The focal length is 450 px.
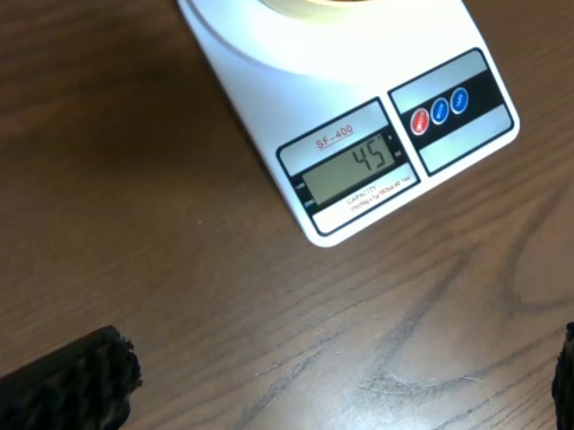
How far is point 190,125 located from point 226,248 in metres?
0.07

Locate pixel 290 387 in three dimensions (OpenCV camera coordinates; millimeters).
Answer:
(3, 97, 258)

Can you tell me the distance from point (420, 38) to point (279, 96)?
90mm

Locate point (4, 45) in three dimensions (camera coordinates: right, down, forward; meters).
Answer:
(-0.150, -0.092, 0.262)

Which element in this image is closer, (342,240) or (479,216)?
(342,240)

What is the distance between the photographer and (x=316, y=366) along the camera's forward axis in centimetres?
26.0

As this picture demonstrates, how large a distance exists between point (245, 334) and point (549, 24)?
0.931ft

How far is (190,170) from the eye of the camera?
0.864 feet

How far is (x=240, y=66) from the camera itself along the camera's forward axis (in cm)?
24.4

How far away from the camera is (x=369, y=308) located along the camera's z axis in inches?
10.40

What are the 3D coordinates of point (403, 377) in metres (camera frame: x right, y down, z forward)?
(0.069, 0.096, 0.263)

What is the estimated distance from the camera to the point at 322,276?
0.26 m

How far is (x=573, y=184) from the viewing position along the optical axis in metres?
0.28

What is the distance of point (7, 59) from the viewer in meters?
0.26

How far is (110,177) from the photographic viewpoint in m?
0.26

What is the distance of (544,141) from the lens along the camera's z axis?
0.28m

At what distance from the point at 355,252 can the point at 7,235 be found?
7.28 inches

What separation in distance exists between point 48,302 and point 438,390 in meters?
0.22

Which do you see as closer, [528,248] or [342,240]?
[342,240]

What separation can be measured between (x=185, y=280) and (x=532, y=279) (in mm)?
212
